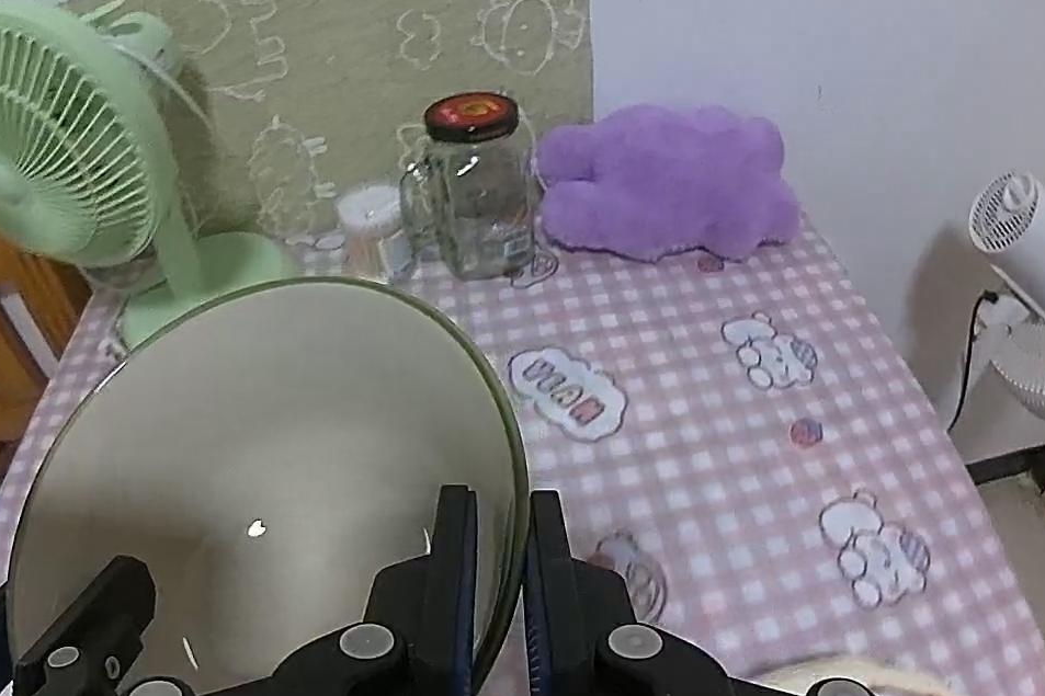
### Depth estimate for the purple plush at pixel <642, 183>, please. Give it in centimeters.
53.4 centimeters

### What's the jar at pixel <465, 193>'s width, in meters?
0.100 meters

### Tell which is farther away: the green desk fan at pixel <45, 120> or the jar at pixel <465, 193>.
the jar

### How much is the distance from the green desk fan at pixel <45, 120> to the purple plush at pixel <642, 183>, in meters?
0.439 meters

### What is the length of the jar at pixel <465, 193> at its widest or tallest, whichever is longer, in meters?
0.151 meters

